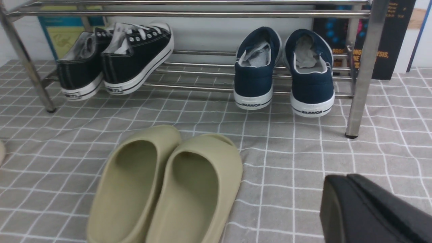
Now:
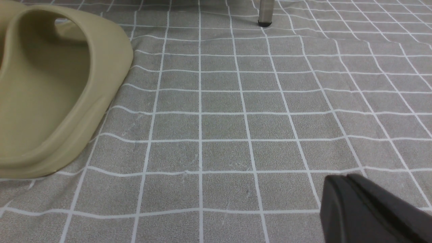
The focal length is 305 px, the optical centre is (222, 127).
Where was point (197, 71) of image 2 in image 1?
[291, 186]
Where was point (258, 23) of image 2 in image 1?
[345, 135]
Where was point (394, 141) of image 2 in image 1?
out of view
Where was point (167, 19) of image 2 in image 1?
[268, 129]
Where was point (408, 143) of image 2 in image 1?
out of view
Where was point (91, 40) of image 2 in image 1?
[220, 176]
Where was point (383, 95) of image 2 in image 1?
out of view
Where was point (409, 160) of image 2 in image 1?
out of view
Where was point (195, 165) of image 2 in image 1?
out of view
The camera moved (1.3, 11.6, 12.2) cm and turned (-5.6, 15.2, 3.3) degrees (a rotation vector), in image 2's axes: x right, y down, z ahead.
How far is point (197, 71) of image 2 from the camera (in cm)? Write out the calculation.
In image 1: (291, 186)
Lens distortion: small
With the camera's turn undone = (291, 186) rotated by (5.6, -15.2, -3.3) degrees = (211, 153)
Parallax in y = 153 − 71 = 82 px
Pixels from centre = 153 − 127 = 26 px
Depth = (focal length × move down − pixels from centre × move ahead) / parallax = (305 × 11.6 − 26 × 12.2) / 82 = (3538 − 317.2) / 82 = 3220.8 / 82 = 39.3 cm
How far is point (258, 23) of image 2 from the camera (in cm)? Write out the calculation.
In image 1: (345, 135)
Lens distortion: small
With the camera's turn undone = (345, 135) rotated by (5.6, -15.2, -3.3) degrees = (258, 101)
Parallax in y = 101 − 23 = 78 px
Pixels from centre = 101 − 127 = -26 px
Depth = (focal length × move down − pixels from centre × move ahead) / parallax = (305 × 11.6 − (-26) × 12.2) / 78 = (3538 − (-317.2)) / 78 = 3855.2 / 78 = 49.4 cm
